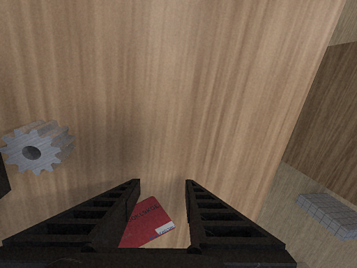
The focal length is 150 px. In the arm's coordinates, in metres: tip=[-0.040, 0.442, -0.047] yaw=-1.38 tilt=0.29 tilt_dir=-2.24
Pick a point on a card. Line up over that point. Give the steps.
Card: at (146, 224)
Spot straight below the gripper: (160, 174)
Offset right in the image ≈ -0.016 m
Offset up in the image ≈ -0.060 m
Image right, in the arm's axes = (cos(yaw), sin(yaw)) = (cos(-1.38), sin(-1.38)) = (0.190, -0.982)
Image up, in the arm's axes = (-sin(yaw), cos(yaw)) = (0.982, 0.190)
Move = offset right × image right + offset up × image up = -0.016 × (0.190, -0.982) + (-0.060) × (0.982, 0.190) = (-0.062, 0.004) m
Target = tip + move = (-0.040, 0.442) + (-0.062, 0.004) = (-0.102, 0.446) m
Length of the move = √((-0.062)² + 0.004²) = 0.062 m
Already lined up (within 0.02 m)? 0.062 ≥ 0.02, so no
